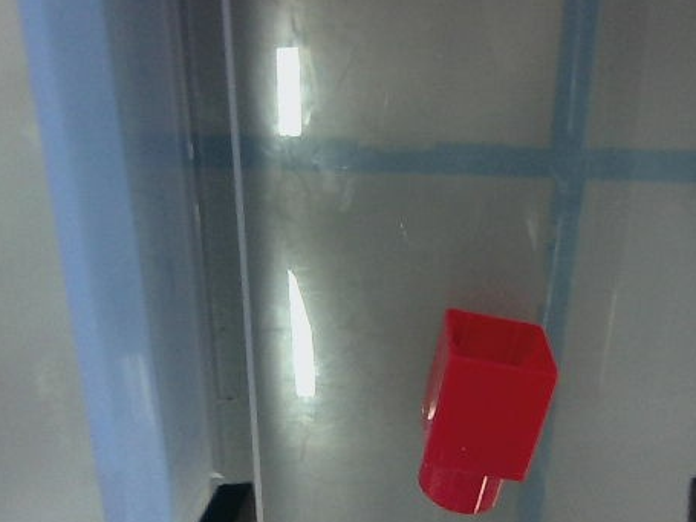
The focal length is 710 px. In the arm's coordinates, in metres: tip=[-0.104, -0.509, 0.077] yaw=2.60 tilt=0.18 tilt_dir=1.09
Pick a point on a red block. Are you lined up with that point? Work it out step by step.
Red block: pixel (488, 407)
Going straight down, the gripper lands at: (456, 411)
Offset right in the image ≈ 0.009 m
Offset up in the image ≈ 0.001 m
Image right, in the arm's axes = (cos(yaw), sin(yaw)) = (cos(2.60), sin(2.60)) = (-0.857, 0.516)
Image up, in the arm's axes = (-sin(yaw), cos(yaw)) = (-0.516, -0.857)
Move = offset right * image right + offset up * image up = 0.009 * (-0.857, 0.516) + 0.001 * (-0.516, -0.857) = (-0.008, 0.004) m
Goal = tip + move = (-0.104, -0.509) + (-0.008, 0.004) = (-0.112, -0.505) m
Length of the move = sqrt((-0.008)^2 + 0.004^2) = 0.009 m
Lined up (within 0.02 m)? 0.009 < 0.02, so yes
